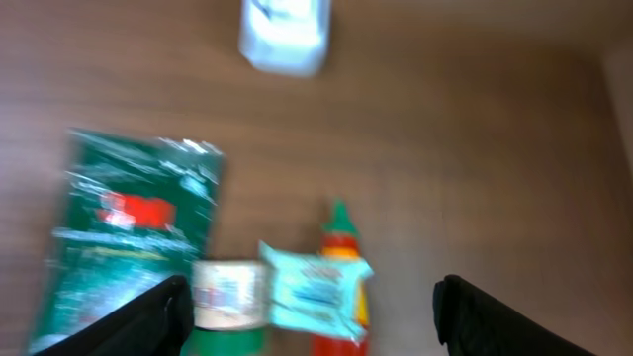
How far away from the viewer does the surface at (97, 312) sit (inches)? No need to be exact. 12 in
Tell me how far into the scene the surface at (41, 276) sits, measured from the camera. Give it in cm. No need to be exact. 30 cm
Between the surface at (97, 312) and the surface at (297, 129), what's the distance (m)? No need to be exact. 0.29 m
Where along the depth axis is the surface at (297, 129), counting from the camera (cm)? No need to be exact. 42 cm
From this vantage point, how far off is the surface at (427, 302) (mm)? 428 mm
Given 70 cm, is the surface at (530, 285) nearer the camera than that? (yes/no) Yes
